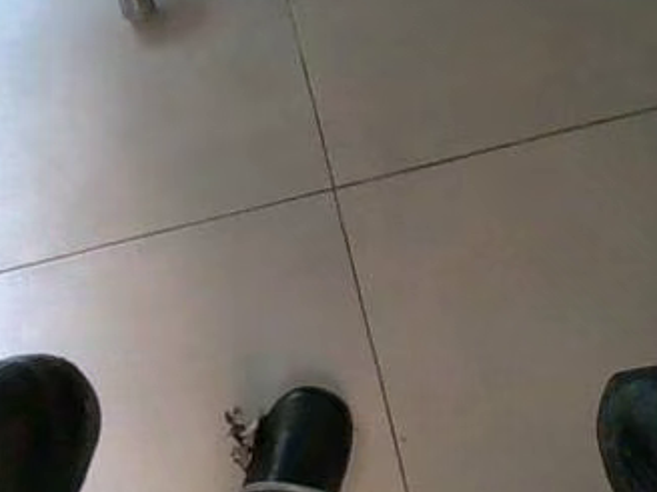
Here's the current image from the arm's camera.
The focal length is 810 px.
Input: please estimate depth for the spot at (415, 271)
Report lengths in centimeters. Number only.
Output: 62.7
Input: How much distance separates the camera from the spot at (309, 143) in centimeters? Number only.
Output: 63.3
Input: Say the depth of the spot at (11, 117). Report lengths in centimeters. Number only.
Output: 63.4
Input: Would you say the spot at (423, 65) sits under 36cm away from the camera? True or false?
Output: false
